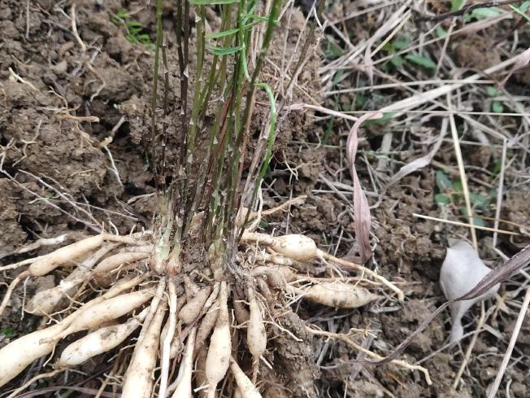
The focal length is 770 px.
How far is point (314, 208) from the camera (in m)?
0.469
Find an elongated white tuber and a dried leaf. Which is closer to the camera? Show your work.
Elongated white tuber: at (138, 382), depth ≈ 37.8 cm
Dried leaf: at (354, 146), depth ≈ 46.0 cm
Comparison: 37.8 < 46.0
Closer to the camera: elongated white tuber
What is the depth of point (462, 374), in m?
0.458
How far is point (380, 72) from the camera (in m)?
0.527
